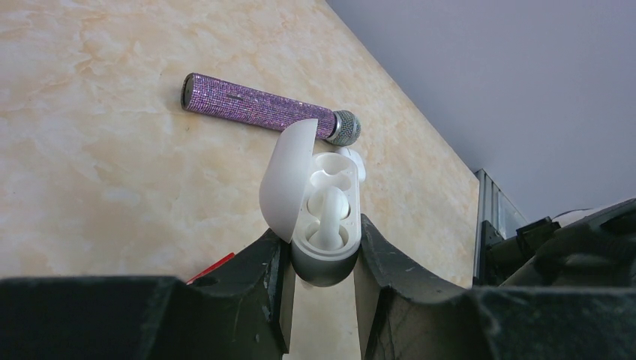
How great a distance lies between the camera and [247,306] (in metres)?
0.07

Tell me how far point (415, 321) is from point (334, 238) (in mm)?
57

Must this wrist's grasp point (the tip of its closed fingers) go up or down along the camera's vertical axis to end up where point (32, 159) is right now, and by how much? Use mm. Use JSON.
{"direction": "up", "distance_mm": 34}

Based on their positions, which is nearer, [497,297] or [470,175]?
[497,297]

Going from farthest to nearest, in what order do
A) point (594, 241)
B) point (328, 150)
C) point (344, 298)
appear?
point (328, 150)
point (344, 298)
point (594, 241)

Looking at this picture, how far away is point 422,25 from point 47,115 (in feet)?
2.39

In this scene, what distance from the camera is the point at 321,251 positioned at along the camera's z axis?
112 mm

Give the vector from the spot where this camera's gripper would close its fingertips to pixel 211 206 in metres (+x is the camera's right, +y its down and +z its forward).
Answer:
(-0.103, 0.005, 0.148)

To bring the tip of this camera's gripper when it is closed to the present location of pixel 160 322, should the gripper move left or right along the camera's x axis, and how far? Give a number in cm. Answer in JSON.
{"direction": "left", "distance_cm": 1.8}

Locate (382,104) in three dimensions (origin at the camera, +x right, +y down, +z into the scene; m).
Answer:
(0.118, -0.151, 0.651)

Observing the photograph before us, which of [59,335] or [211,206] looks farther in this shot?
[211,206]

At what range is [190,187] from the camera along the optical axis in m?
0.29

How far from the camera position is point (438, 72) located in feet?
2.54

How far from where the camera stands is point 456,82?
770mm

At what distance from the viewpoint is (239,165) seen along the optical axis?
34.2cm

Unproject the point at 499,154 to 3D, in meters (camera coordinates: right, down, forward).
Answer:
(0.444, -0.063, 0.811)

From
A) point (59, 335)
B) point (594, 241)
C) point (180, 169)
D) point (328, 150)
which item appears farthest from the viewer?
point (328, 150)

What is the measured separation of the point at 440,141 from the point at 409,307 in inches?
29.59

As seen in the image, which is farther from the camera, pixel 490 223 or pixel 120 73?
pixel 490 223

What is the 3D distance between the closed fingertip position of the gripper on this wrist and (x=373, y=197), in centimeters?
32.7

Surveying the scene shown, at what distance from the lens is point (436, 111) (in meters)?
0.82

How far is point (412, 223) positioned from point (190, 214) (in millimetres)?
341

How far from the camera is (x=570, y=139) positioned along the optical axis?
729mm

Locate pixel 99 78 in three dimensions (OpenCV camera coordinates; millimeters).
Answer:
(-202, -91, 289)

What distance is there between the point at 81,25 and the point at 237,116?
165 millimetres

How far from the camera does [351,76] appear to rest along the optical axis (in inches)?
24.76

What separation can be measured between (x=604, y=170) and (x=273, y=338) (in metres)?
0.91
